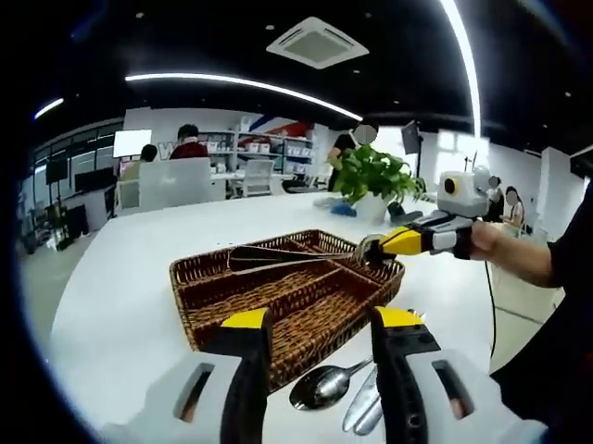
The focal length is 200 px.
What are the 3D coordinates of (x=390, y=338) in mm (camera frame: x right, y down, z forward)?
(35, 51, 76)

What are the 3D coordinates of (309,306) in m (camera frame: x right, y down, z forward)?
(-0.010, 0.119, 0.279)

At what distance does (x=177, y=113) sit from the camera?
9.842ft

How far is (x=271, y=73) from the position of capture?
2537 mm

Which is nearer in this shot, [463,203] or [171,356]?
[171,356]

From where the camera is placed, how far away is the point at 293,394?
0.469 ft

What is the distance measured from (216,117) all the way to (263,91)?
50.03 inches

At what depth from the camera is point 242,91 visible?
319.4 centimetres

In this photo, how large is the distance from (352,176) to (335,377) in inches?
26.82

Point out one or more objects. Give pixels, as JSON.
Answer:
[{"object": "white table", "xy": [120, 277]}]

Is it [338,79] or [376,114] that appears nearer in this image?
[338,79]

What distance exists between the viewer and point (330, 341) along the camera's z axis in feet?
0.623

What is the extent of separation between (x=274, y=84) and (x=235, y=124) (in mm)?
1470

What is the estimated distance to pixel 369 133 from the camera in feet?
4.829

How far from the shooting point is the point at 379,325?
89 mm

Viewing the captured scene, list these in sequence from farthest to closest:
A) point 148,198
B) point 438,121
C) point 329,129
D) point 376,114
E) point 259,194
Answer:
point 329,129, point 376,114, point 438,121, point 259,194, point 148,198

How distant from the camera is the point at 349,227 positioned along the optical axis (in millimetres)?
692
